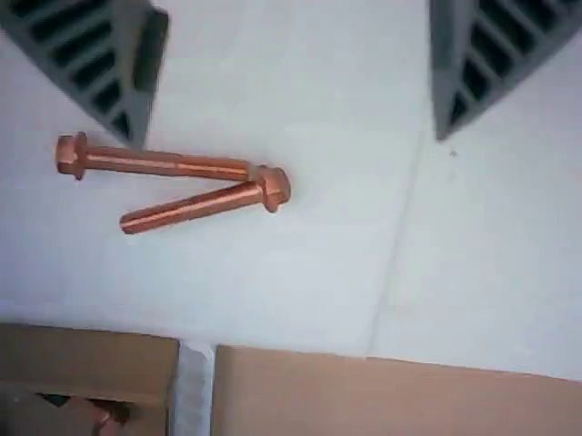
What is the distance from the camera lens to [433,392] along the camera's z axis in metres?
0.238

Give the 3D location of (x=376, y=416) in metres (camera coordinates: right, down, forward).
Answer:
(0.049, 0.113, 0.236)

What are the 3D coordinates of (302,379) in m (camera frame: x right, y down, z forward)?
(0.007, 0.095, 0.243)

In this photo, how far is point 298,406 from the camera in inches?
9.46

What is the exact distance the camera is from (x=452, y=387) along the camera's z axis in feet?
0.782

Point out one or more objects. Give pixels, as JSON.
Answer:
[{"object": "bolts", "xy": [181, 164]}]

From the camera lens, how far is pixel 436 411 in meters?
0.235

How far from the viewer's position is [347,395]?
240 millimetres

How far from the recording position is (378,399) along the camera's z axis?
0.238 metres

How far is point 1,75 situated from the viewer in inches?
8.01

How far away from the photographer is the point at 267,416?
0.238 m
